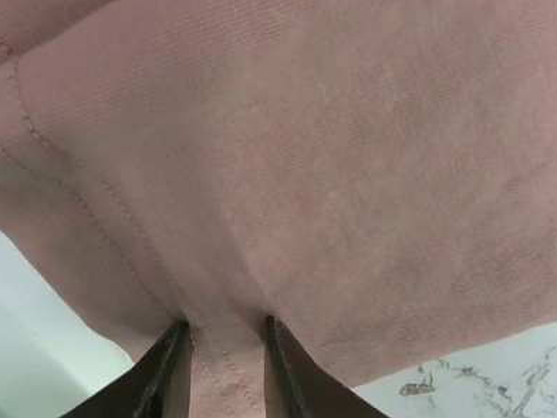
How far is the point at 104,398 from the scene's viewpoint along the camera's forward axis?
87 millimetres

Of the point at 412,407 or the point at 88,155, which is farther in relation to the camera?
the point at 412,407

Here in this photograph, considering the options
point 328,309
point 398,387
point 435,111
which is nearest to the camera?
point 435,111

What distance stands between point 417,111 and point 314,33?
1.17 inches

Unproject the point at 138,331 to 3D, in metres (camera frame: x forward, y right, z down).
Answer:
(0.139, -0.036, 0.032)

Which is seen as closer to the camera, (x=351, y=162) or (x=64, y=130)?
(x=64, y=130)

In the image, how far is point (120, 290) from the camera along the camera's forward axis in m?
0.13

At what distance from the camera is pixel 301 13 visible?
0.317ft

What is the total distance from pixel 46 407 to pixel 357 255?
0.350 feet

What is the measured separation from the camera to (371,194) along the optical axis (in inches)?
5.00

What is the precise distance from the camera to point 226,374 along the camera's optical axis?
15.1 cm

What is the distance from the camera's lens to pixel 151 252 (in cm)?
12.5

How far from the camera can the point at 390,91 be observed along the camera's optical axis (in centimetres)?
11.4

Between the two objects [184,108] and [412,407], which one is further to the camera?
[412,407]

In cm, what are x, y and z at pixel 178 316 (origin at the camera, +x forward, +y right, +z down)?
(13.7, -2.5, 2.7)

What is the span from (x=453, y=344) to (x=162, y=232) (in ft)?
0.28

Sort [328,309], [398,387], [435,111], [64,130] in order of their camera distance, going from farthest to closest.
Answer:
[398,387] > [328,309] > [435,111] > [64,130]

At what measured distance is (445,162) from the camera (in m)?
0.12

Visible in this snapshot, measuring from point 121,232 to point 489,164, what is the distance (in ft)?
0.27

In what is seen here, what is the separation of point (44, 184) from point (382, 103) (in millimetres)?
70

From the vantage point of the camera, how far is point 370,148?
121mm

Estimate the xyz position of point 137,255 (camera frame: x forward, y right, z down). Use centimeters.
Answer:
(12.5, -3.2, 1.1)

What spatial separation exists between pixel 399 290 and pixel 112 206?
0.07 meters
